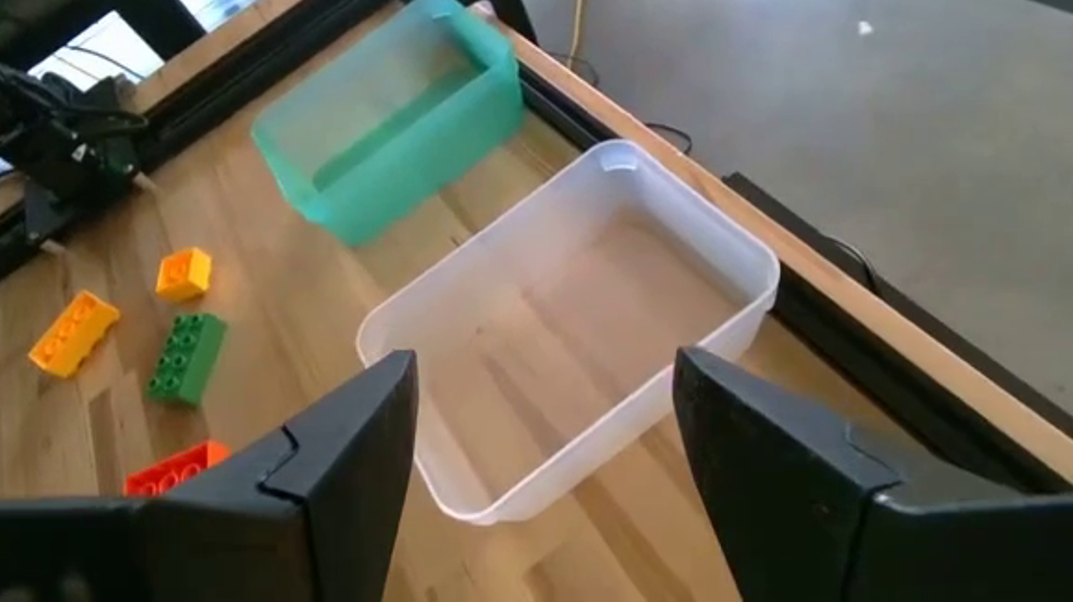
**Question:** teleop here, will the yellow-orange block at [82, 325] fit between the pads at 1.1 in open? Write 1 for yes and 0 for no.
**Answer:** 0

**Question:** Estimate the camera's range to the white bin at [614, 275]. Give it in inches.
**Answer:** The depth is 14.2 in.

**Question:** How long is the green block at [197, 332] from one end to the other (inches)?
**Answer:** About 2.4 in.

